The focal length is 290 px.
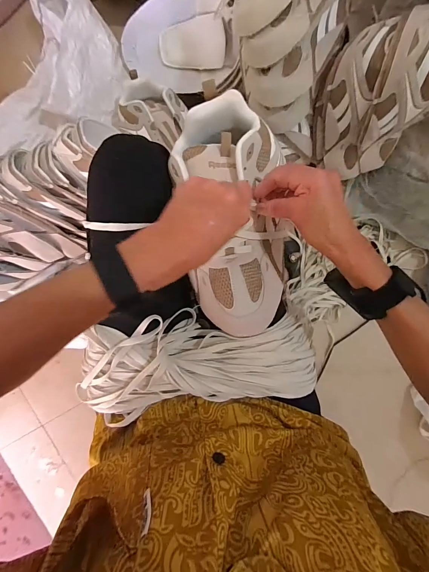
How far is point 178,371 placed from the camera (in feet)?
1.11

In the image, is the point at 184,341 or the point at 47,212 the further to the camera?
the point at 47,212

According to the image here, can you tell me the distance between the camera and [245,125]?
343mm

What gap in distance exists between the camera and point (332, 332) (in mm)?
719

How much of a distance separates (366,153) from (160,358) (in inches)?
21.34

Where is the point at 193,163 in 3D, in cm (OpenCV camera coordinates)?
(-2.3, -13.4, 32.0)

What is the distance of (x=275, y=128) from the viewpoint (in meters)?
0.55

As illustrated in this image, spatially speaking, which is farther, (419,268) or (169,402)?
(419,268)

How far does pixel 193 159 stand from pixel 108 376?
0.878 ft

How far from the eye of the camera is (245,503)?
0.822 feet

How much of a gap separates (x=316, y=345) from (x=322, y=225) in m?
0.50

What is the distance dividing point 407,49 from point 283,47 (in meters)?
0.17

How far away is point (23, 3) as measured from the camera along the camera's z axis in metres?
0.69

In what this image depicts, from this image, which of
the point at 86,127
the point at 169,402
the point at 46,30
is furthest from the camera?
the point at 46,30

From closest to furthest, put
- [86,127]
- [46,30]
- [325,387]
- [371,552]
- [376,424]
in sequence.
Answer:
[371,552]
[86,127]
[46,30]
[376,424]
[325,387]

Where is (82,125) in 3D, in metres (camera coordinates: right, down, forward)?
(-0.227, -0.275, 0.503)

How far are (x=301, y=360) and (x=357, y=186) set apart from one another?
483mm

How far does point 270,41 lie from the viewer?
44.5cm

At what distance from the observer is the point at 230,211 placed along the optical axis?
0.25 m

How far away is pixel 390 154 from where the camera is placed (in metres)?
0.59

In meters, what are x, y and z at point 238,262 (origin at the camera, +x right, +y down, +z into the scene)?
(0.027, -0.026, 0.332)

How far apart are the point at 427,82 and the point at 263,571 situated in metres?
0.60

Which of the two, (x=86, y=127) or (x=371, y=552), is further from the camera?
(x=86, y=127)
